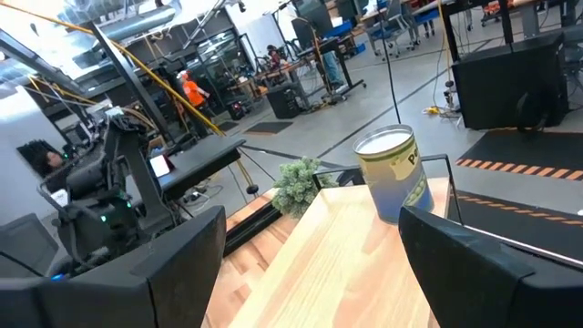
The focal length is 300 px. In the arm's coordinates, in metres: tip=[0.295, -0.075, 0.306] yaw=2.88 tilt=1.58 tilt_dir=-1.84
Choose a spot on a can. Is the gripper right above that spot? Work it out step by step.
Can: pixel (385, 149)
Going straight down, the gripper lands: below the image
Error right in the image ≈ 0.067 m
Error up in the image ≈ 0.195 m
Image right, in the arm's axes = (cos(yaw), sin(yaw)) = (cos(2.88), sin(2.88)) = (-0.966, 0.259)
Image up, in the arm's axes = (-sin(yaw), cos(yaw)) = (-0.259, -0.966)
Move = error right × image right + error up × image up = 0.067 × (-0.966, 0.259) + 0.195 × (-0.259, -0.966) = (-0.115, -0.171) m
Goal = tip + move = (0.295, -0.075) + (-0.115, -0.171) = (0.180, -0.246) m
Distance to move = √((-0.115)² + (-0.171)²) = 0.206 m
Lined up (within 0.02 m)? 0.206 ≥ 0.02, so no
